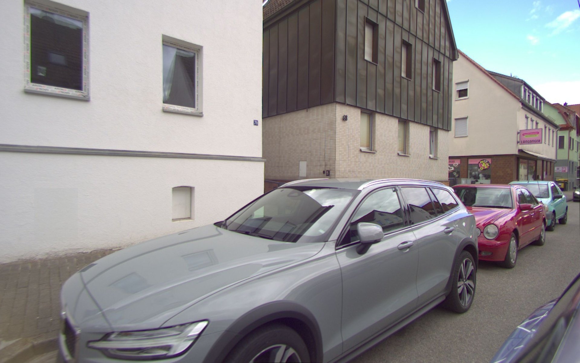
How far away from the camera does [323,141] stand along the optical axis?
920 cm

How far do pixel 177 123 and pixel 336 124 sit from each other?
4.73 m

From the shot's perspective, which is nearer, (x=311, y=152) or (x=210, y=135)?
(x=210, y=135)

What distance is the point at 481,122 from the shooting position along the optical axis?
2309 centimetres

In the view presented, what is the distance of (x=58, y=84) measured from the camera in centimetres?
479

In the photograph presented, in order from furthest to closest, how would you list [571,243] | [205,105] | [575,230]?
[575,230], [571,243], [205,105]

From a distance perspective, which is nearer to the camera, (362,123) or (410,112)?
(362,123)

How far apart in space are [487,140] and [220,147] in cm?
2350

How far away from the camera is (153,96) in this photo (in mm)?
5579

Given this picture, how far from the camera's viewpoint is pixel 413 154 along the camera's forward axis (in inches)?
463

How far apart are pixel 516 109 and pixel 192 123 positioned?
954 inches

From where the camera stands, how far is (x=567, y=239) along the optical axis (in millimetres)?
7460

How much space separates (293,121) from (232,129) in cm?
402

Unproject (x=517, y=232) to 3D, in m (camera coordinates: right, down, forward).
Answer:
(4.09, 0.92, 5.29)

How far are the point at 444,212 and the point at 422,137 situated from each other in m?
9.65

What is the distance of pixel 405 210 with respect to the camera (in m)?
3.86

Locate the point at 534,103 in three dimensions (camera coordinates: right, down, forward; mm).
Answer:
(21063, -6045, 25411)

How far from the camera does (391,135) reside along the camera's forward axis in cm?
1074

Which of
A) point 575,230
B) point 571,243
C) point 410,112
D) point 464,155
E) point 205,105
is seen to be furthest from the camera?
point 464,155

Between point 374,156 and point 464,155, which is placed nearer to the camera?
point 374,156

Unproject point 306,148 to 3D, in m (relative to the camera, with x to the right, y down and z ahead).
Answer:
(0.66, -0.92, 9.76)

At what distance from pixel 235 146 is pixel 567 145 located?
49.0 m

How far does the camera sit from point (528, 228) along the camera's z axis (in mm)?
5787
